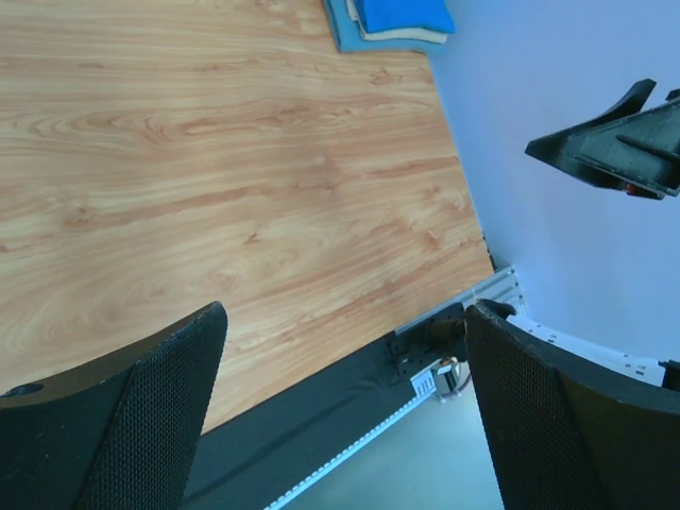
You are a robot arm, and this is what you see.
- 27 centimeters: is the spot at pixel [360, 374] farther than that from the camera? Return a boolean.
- true
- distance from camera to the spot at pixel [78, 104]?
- 45.4 centimeters
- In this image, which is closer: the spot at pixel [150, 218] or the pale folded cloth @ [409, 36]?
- the spot at pixel [150, 218]
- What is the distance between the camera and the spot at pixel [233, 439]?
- 49.4 centimeters
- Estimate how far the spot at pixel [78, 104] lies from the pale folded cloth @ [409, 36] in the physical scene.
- 57.2 centimeters
